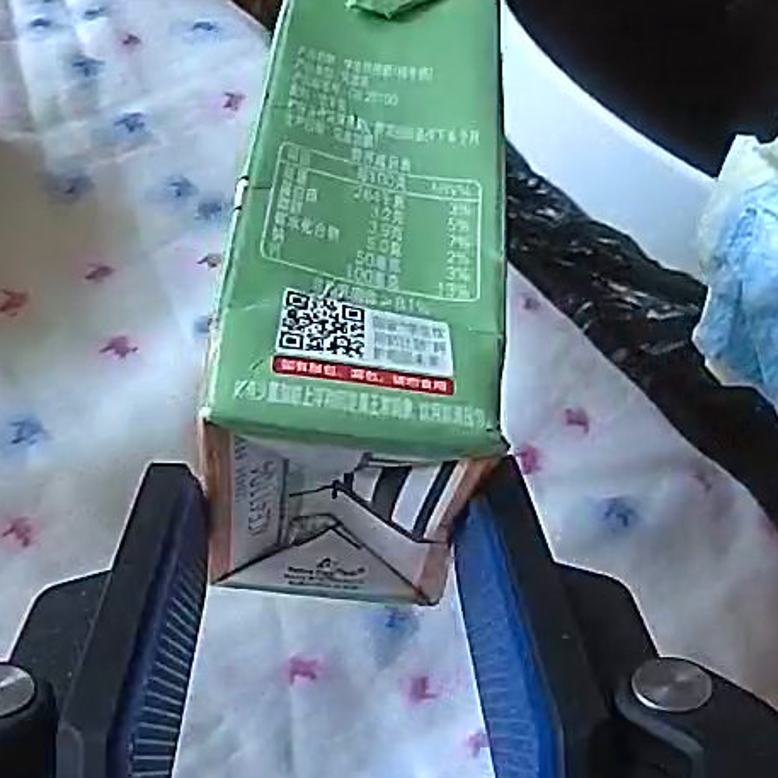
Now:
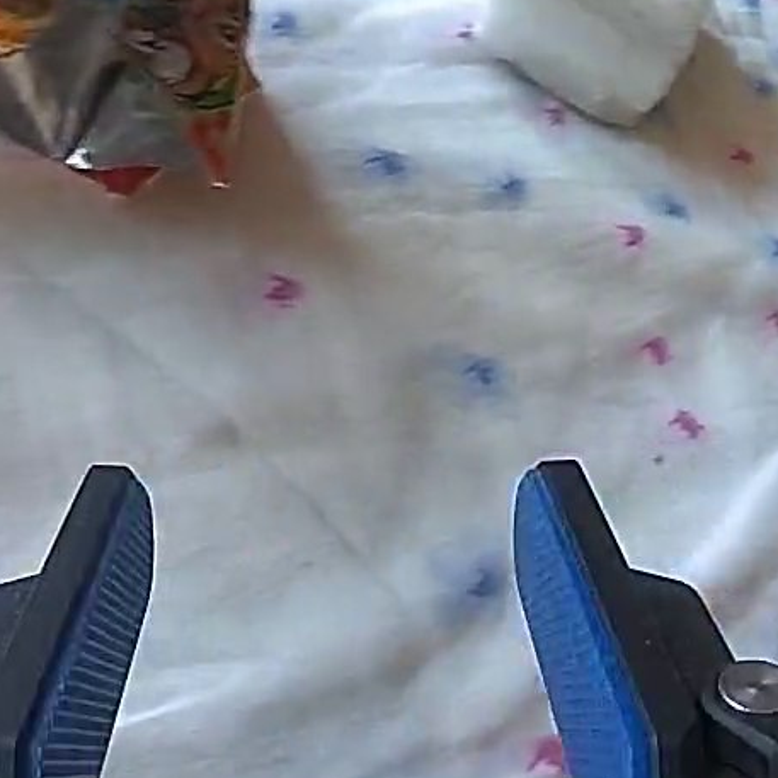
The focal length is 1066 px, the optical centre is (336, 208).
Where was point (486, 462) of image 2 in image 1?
out of view
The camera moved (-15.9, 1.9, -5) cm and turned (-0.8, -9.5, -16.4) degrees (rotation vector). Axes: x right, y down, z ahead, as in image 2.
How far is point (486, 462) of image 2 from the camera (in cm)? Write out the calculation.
In image 1: out of view, so can't triangulate
Depth by eye: about 21.3 cm
